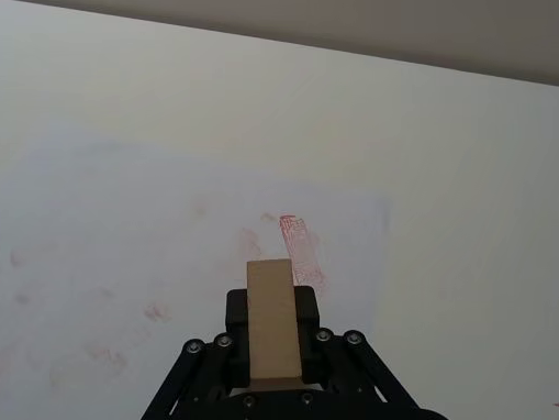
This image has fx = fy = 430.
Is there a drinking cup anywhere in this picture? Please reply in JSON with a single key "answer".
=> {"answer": "no"}
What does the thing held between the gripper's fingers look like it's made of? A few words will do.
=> Wood, by the look of it
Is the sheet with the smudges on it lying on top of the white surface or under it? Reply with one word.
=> On
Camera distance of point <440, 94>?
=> 311 mm
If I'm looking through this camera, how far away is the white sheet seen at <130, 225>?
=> 232 mm
